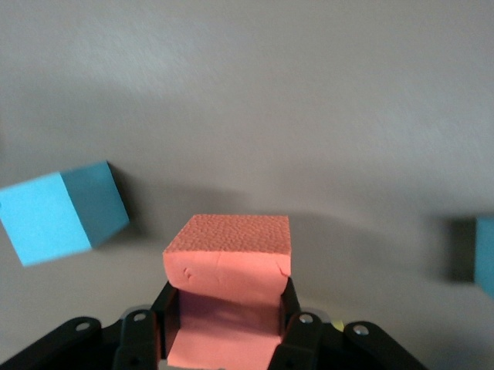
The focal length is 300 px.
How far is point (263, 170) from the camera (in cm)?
25.4
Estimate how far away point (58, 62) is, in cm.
25.1
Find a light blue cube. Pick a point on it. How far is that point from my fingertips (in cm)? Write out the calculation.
Where the fingertips would meet: pixel (230, 301), depth ≈ 16.4 cm
Light blue cube: pixel (57, 215), depth ≈ 21.5 cm
Forward = object depth − fingertip depth = 21.5 − 16.4 = 5.1 cm
Right of the fingertips ≈ -12.9 cm
Down from the fingertips ≈ -4.3 cm
Straight-line distance = √(forward² + right² + down²) = √(5.1² + (-12.9)² + (-4.3)²) = 14.5 cm
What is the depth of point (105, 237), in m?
0.236
